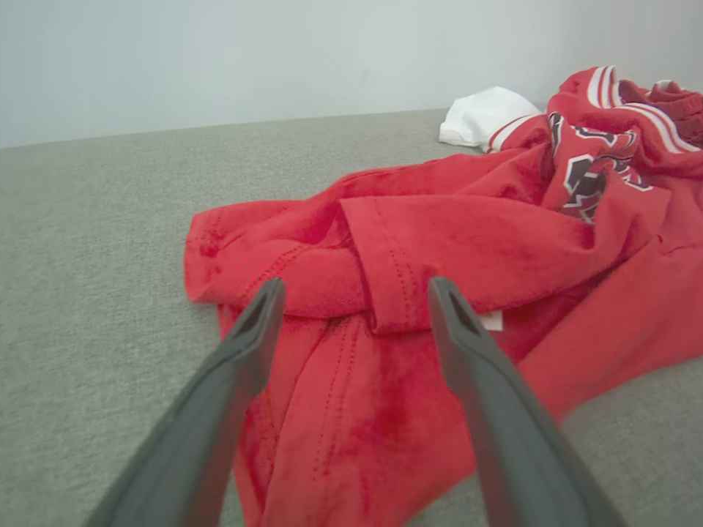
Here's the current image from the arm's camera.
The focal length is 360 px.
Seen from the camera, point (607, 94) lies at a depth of 29.4 cm.
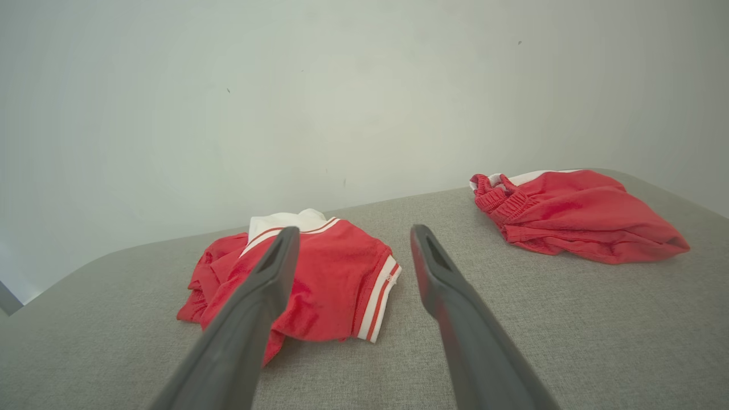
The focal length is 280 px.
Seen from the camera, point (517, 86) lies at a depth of 52.5 cm.
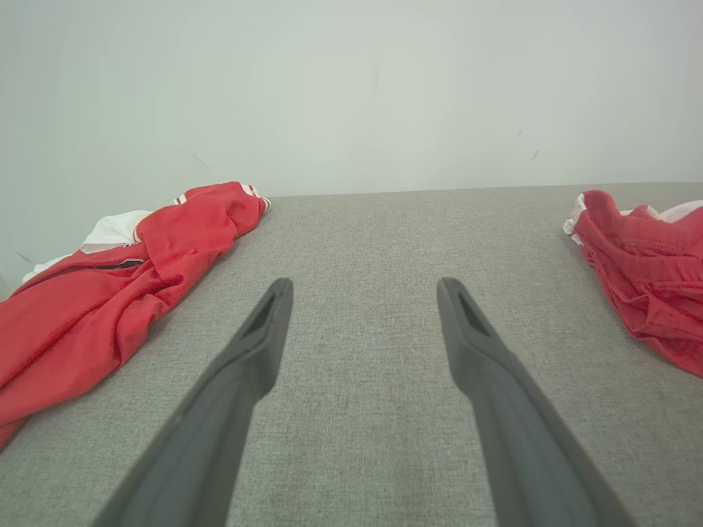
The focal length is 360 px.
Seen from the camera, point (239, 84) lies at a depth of 56.8 cm.
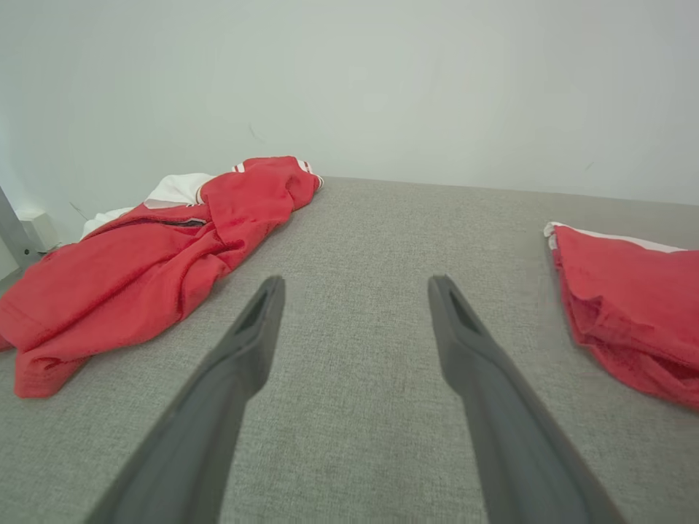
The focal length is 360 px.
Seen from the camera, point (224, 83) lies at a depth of 60.1 cm.
